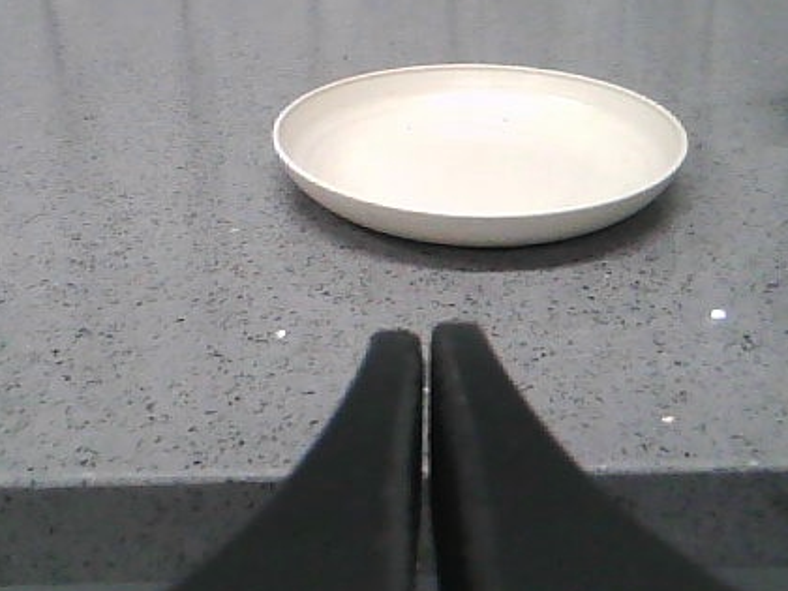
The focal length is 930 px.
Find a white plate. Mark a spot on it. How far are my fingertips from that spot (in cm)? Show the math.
Where the fingertips would meet: at (419, 391), depth ≈ 12.0 cm
White plate: at (449, 152), depth ≈ 47.3 cm
Ahead = object depth − fingertip depth = 47.3 − 12.0 = 35.3 cm
Right of the fingertips ≈ 1.6 cm
Down from the fingertips ≈ -3.3 cm
Straight-line distance = √(ahead² + right² + down²) = √(35.3² + 1.6² + (-3.3)²) = 35.5 cm
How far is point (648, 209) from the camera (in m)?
0.426
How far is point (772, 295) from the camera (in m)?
0.357
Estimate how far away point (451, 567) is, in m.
0.084
